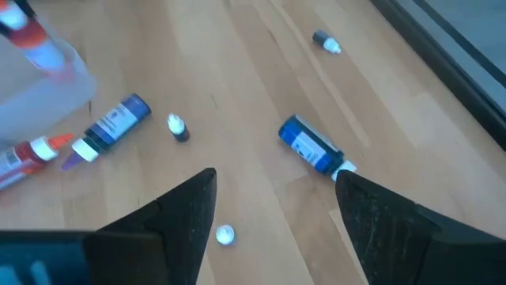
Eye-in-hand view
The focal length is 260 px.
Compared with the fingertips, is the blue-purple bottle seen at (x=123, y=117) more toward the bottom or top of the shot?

top

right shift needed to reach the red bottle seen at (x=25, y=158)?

no

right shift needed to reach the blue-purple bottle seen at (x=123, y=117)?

no

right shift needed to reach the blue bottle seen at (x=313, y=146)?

yes

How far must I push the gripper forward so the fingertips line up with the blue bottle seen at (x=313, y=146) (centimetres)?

17.4

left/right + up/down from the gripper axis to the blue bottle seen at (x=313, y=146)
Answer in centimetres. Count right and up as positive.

(5.8, -5.0)

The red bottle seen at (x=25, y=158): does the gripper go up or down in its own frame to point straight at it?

down

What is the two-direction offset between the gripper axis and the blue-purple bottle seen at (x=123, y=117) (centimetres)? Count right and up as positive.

(-16.6, -2.5)

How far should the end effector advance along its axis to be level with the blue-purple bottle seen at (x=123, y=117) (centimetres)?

20.6

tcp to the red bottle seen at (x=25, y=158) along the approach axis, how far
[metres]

0.168

